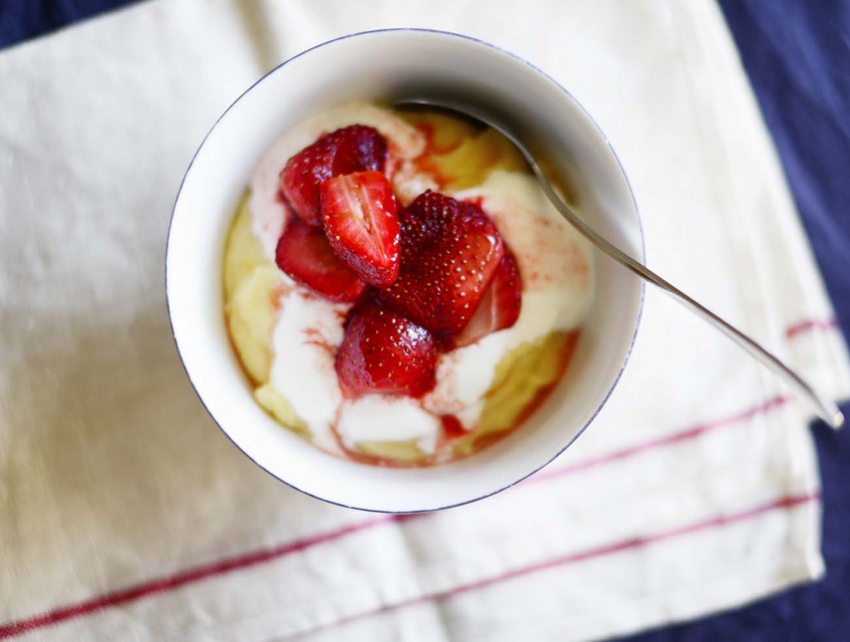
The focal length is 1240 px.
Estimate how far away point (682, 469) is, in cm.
42.2
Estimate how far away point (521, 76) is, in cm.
35.6
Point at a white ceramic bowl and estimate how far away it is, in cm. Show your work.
Location: (397, 80)
Endpoints: (353, 505), (437, 33)
Apparent span = √((437 − 353)² + (505 − 33)²) = 479 px
Physical span ≈ 14.1 cm
Depth = focal length × physical span / apparent span = 1240 × 14.1 / 479 = 36.5 cm
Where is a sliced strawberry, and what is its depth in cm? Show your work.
Location: (444, 263)
Endpoints: (428, 328), (457, 201)
Apparent span = √((457 − 428)² + (328 − 201)²) = 130 px
Physical span ≈ 3.8 cm
Depth = focal length × physical span / apparent span = 1240 × 3.8 / 130 = 36.2 cm
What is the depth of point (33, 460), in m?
0.41
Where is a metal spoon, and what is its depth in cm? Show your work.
Location: (645, 272)
Endpoints: (411, 99), (842, 425)
Apparent span = √((842 − 411)² + (425 − 99)²) = 540 px
Physical span ≈ 15.4 cm
Depth = focal length × physical span / apparent span = 1240 × 15.4 / 540 = 35.4 cm
